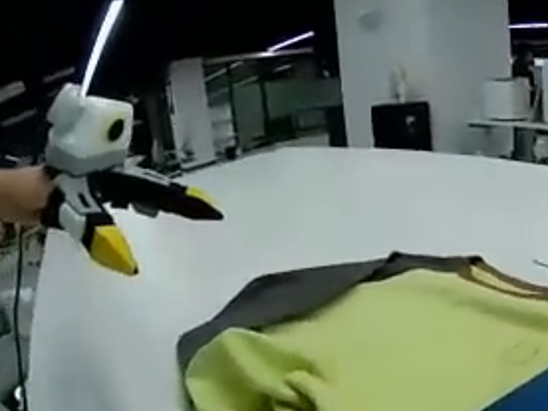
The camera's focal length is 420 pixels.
Question: depth of point <523, 195>
(Unit: centimeters)
Answer: 68.8 cm

Question: Estimate how far from the lens point <122, 408> is. (Unit: centimeters)
Answer: 31.8 cm

Question: Between point <124, 332> and point <169, 106>, how much farther out is the latter? (Unit: centimeters)
Answer: 518.4 cm

Question: distance from point <505, 28> to point <477, 136>? (Unit: centimeters)
Answer: 105.2 cm

Question: Depth order question: does point <227, 213> come after point <505, 28> going away from the camera?
Answer: no

Question: So how far is point <124, 332> from point <227, 213>? (Unit: centimeters)
Answer: 46.6 cm

Question: Can you tell how far point <477, 136> is from the camera? (Unit: centimeters)
Answer: 273.7 cm

